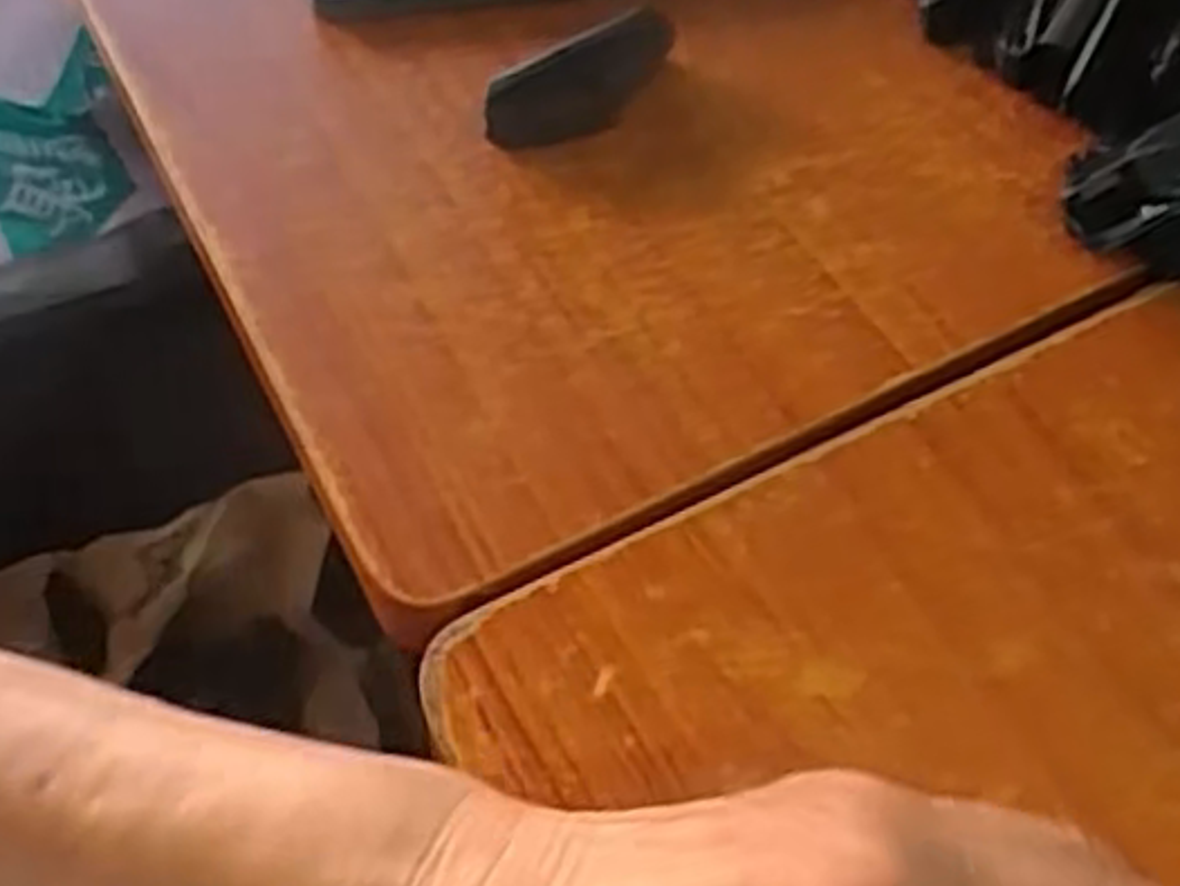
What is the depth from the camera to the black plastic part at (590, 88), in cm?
46.5
